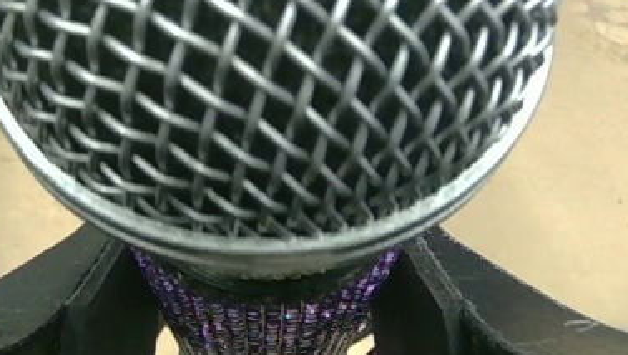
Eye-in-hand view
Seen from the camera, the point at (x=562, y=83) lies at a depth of 25.5 inches.
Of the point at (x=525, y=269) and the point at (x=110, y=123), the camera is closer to the point at (x=110, y=123).
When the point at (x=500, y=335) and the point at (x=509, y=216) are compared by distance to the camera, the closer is the point at (x=500, y=335).
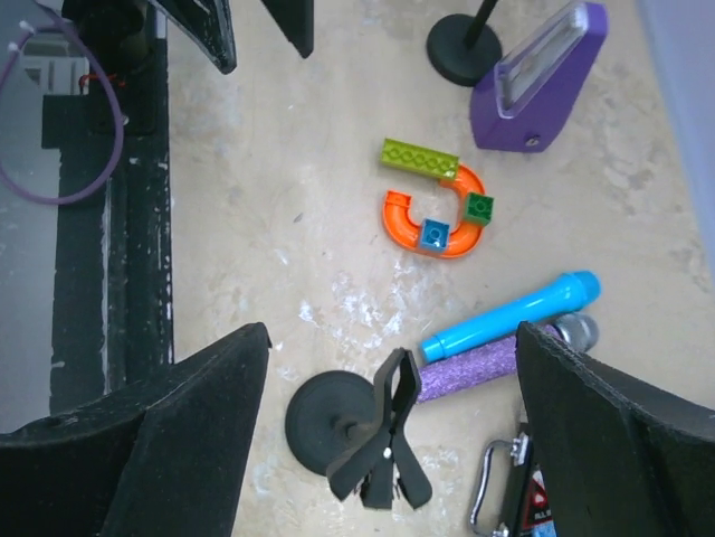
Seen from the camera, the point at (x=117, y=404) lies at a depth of 3.6 inches.
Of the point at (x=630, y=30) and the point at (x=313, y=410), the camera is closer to the point at (x=313, y=410).
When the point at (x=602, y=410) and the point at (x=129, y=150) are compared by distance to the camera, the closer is the point at (x=602, y=410).
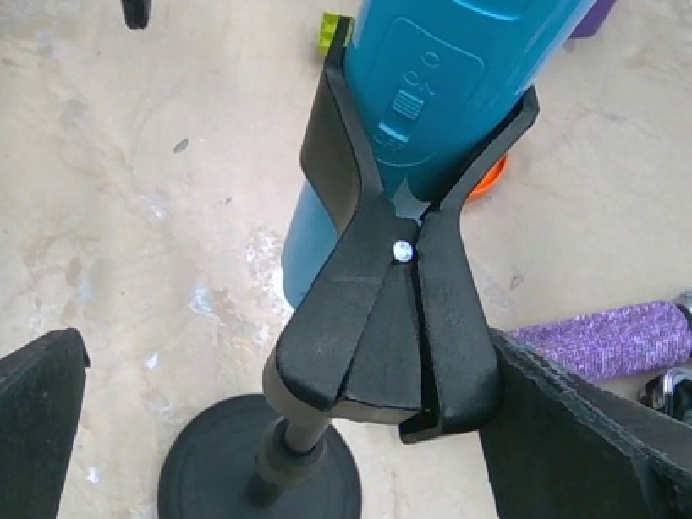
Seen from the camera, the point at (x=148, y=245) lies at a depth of 17.7 inches.
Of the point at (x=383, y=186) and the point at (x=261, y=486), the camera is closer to the point at (x=383, y=186).
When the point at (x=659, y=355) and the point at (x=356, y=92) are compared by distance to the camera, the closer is the point at (x=356, y=92).
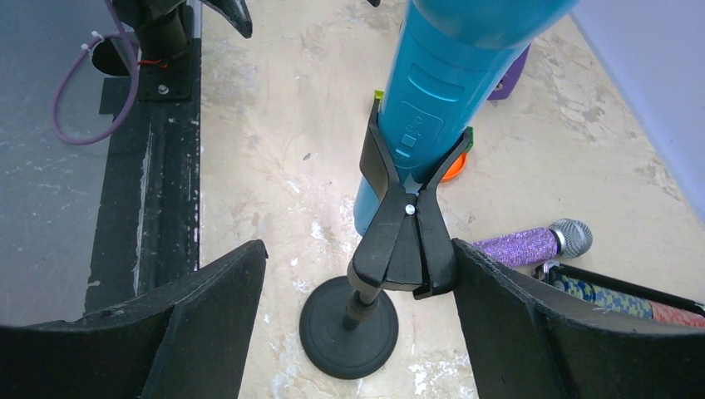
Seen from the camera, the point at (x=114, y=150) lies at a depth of 18.1 inches.
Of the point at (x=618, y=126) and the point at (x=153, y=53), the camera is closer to the point at (x=153, y=53).
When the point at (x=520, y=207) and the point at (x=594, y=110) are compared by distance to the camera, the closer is the point at (x=520, y=207).
